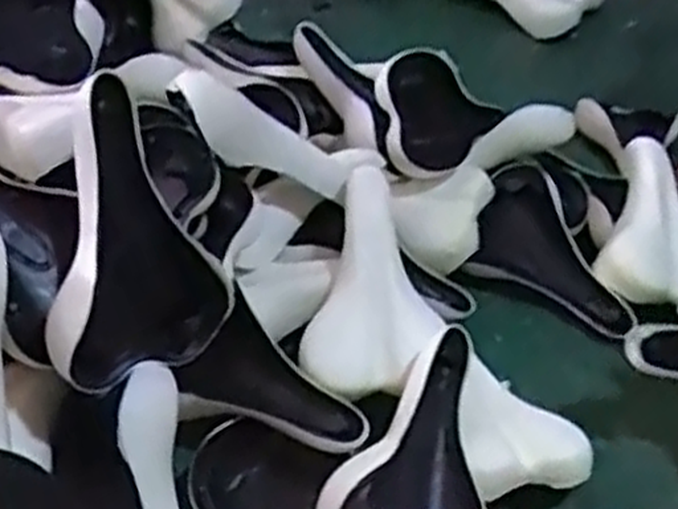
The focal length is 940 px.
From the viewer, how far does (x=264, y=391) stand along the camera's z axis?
0.950 m

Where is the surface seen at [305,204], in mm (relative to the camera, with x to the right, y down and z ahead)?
(-39, -58, 1092)

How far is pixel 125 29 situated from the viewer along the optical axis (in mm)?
1270

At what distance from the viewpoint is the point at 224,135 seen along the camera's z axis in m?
1.013

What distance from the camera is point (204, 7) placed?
1.314 m

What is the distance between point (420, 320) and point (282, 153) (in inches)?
10.17

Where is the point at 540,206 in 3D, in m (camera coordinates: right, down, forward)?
(0.247, -0.059, 1.158)

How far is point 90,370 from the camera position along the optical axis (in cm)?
79.2

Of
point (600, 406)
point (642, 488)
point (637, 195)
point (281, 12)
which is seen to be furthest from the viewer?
point (281, 12)

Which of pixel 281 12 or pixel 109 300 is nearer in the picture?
pixel 109 300

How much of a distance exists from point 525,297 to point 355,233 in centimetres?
27.1

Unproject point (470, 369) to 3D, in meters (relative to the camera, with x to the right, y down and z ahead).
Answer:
(0.126, 0.110, 0.906)

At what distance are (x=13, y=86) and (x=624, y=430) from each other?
74.9 centimetres

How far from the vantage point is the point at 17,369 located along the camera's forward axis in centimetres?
85.7

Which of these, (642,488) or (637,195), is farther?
(637,195)

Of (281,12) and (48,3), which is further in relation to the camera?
(281,12)

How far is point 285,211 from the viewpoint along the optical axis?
107.5 centimetres

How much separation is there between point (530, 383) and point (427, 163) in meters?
0.299

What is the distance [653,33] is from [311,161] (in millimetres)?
972

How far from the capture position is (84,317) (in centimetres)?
74.0

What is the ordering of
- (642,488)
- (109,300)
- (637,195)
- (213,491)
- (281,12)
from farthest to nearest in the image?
(281,12)
(637,195)
(642,488)
(213,491)
(109,300)

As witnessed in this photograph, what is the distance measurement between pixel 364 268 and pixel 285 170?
0.555 feet

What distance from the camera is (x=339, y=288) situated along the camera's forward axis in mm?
972
